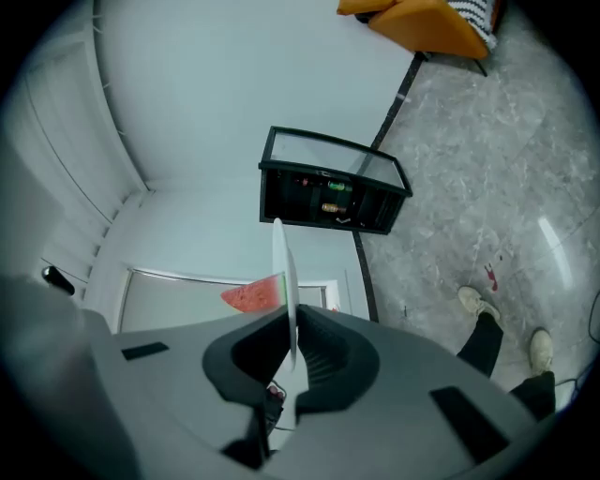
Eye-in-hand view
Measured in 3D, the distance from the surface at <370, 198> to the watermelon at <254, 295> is 119.0 cm.
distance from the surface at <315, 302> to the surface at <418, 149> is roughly 154.9 cm
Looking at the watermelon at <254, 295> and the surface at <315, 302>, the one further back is the surface at <315, 302>.
